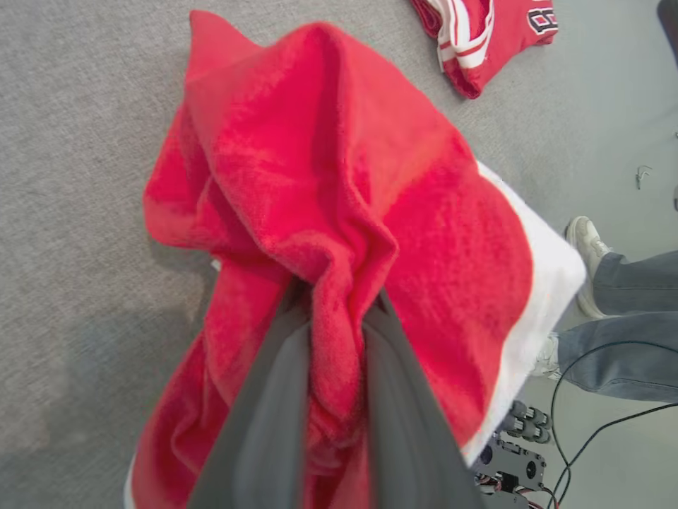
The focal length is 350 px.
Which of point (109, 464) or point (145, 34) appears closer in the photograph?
point (109, 464)

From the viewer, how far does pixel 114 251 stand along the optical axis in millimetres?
124

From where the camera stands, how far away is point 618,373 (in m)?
0.66

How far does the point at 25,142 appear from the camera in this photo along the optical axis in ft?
0.37

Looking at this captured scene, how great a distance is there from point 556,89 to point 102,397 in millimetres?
449

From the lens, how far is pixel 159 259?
0.435 ft

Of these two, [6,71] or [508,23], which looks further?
[508,23]

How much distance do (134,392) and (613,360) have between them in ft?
2.72

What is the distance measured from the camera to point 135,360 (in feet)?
0.41

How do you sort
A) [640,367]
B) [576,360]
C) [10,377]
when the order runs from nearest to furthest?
1. [10,377]
2. [640,367]
3. [576,360]

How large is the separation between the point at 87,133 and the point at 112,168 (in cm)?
1.6

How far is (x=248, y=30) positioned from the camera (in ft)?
0.55

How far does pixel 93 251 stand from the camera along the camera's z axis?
121 mm

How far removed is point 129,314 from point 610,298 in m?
1.04

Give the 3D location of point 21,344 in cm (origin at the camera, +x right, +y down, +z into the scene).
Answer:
(-10.6, 3.0, 10.7)

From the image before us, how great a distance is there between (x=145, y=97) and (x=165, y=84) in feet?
0.04

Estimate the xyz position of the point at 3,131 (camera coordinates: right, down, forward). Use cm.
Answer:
(-12.0, -4.4, 11.0)

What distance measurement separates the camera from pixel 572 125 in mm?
366

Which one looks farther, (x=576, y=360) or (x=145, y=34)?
(x=576, y=360)

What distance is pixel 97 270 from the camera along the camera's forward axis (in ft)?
0.40

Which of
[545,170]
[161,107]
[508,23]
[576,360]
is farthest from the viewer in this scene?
[576,360]

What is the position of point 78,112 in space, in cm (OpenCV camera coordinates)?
(-10.1, -5.5, 12.4)

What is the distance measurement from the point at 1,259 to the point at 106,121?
6.3 cm
